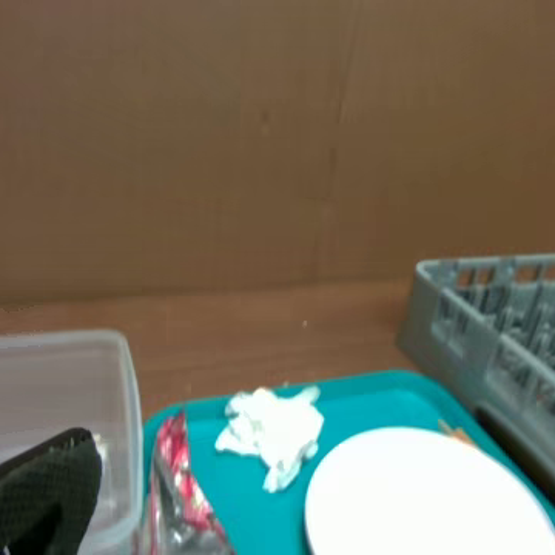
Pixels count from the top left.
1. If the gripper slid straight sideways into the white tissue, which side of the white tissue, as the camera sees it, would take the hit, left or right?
Right.
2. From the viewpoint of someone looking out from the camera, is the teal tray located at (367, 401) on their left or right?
Right.
